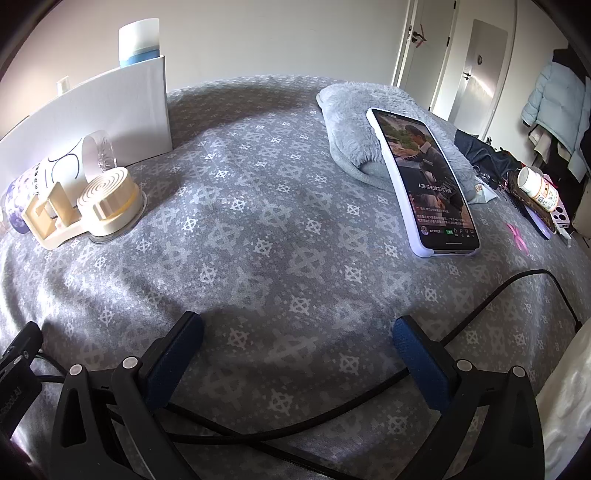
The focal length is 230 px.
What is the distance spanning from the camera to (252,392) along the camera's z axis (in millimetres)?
81

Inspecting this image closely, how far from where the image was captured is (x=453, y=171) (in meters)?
0.17

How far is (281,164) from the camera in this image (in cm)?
18.1

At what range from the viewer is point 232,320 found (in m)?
0.10

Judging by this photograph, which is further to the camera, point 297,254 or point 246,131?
point 246,131

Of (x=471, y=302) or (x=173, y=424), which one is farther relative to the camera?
(x=471, y=302)

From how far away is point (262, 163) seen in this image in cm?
18.1

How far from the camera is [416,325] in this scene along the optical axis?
88 millimetres

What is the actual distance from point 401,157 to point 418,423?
180mm

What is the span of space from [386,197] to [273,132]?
141mm

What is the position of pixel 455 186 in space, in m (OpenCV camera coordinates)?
(0.141, -0.058, 0.161)

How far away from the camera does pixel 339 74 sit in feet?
3.65

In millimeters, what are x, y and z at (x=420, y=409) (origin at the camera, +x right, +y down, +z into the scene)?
(57, 72, 74)

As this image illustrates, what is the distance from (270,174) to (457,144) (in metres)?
0.29

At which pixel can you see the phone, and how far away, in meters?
(424, 184), 0.154 meters

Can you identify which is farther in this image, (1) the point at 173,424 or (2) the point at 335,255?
(2) the point at 335,255

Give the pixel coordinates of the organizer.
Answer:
(92, 110)

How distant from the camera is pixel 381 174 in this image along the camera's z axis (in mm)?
174

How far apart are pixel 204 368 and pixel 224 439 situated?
33mm
